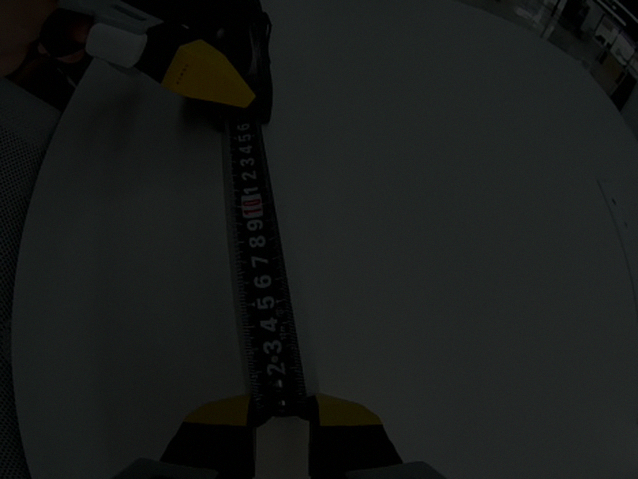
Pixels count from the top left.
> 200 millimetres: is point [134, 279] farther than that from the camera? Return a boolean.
false
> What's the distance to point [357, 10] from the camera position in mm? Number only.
266
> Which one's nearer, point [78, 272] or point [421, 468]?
point [421, 468]
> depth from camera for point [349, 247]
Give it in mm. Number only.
153
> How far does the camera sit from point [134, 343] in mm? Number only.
122
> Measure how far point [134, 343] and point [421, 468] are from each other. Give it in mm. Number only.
143
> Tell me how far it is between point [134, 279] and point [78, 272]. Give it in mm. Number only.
46
